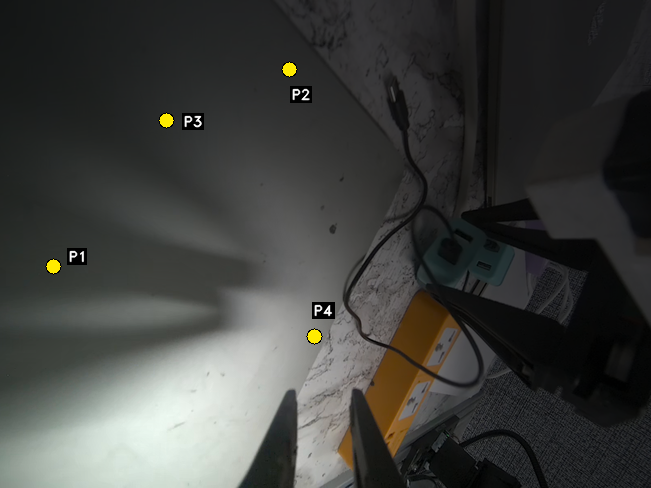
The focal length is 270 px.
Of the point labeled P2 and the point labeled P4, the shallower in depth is the point labeled P2.
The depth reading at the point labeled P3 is 3 inches.
